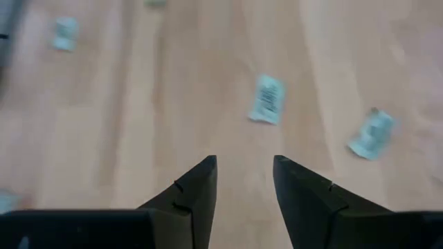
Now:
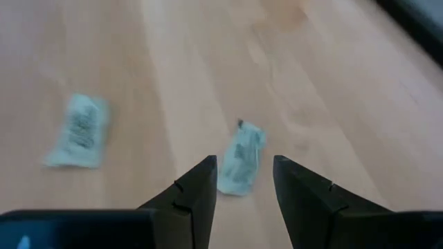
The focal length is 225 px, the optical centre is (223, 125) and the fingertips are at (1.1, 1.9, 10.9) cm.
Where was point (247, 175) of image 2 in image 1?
[376, 147]
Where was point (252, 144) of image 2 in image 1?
[383, 127]
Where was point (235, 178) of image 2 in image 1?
[367, 148]
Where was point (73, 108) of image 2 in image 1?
[261, 84]
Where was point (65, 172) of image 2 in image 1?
[259, 125]
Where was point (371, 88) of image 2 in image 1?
out of view
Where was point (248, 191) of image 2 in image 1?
[376, 157]
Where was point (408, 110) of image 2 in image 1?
out of view
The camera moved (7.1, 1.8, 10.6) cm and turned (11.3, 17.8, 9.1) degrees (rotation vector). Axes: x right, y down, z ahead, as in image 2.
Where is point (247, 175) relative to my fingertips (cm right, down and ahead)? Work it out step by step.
In image 1: (376, 147)
Lens distortion: small
With the camera's turn undone = (376, 147) rotated by (-11.3, -17.8, -9.1) degrees = (297, 170)
Parallax in x = 297 - 247 = 50 px
Pixels from centre = 297 - 223 = 74 px
Depth = (focal length * move right - pixels from centre * move ahead) / parallax = (225 * 7.1 - 74 * 10.6) / 50 = (1597.5 - 784.4) / 50 = 813.1 / 50 = 16.3 cm
Right of the camera = (x - centre x) * depth / focal length = (247 - 223) * 16.3 / 225 = 1.7 cm
Down from the camera = (y - centre y) * depth / focal length = (175 - 125) * 16.3 / 225 = 3.6 cm
Offset = (right, down, depth) - fingertips = (1.7, 3.6, 16.3) - (1.1, 1.9, 10.9) = (0.6, 1.7, 5.4) cm
Would closing now pinch that exact spot? no
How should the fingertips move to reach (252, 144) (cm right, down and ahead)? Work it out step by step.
In image 1: (383, 127)
Lens distortion: small
With the camera's turn undone = (383, 127) rotated by (-11.3, -17.8, -9.1) degrees = (297, 152)
Parallax in x = 297 - 252 = 45 px
Pixels from centre = 297 - 223 = 74 px
Depth = (focal length * move right - pixels from centre * move ahead) / parallax = (225 * 7.1 - 74 * 10.6) / 45 = (1597.5 - 784.4) / 45 = 813.1 / 45 = 18.1 cm
Right of the camera = (x - centre x) * depth / focal length = (252 - 223) * 18.1 / 225 = 2.3 cm
Down from the camera = (y - centre y) * depth / focal length = (144 - 125) * 18.1 / 225 = 1.5 cm
Offset = (right, down, depth) - fingertips = (2.3, 1.5, 18.1) - (1.1, 1.9, 10.9) = (1.2, -0.4, 7.2) cm
Would closing now pinch that exact spot? no
